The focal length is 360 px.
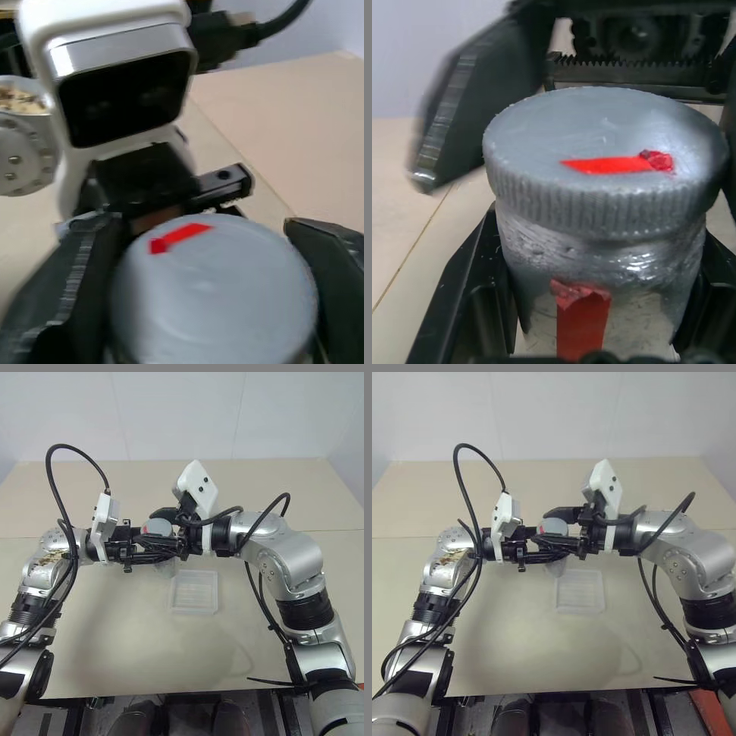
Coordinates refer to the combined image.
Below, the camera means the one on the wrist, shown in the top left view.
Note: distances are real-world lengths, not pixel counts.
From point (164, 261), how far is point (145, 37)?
0.062 meters

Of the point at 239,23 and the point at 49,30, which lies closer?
the point at 49,30

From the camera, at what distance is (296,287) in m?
0.077

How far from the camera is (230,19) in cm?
12.6

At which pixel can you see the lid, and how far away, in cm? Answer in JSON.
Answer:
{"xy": [211, 293], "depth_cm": 7.7}

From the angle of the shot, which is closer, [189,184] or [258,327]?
[258,327]

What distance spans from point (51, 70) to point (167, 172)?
0.186 feet

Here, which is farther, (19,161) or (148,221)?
(19,161)

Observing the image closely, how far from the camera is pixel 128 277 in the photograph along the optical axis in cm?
8.2

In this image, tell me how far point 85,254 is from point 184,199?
0.065m

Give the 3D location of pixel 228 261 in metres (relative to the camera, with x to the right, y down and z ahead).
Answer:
(0.011, 0.019, 0.085)

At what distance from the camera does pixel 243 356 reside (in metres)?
0.066

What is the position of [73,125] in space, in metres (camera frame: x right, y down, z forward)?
(-0.034, -0.018, 0.114)

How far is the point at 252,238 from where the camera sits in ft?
0.296

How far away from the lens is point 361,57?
0.752 metres

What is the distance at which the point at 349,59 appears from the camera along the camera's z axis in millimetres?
782

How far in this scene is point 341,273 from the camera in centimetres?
7.4
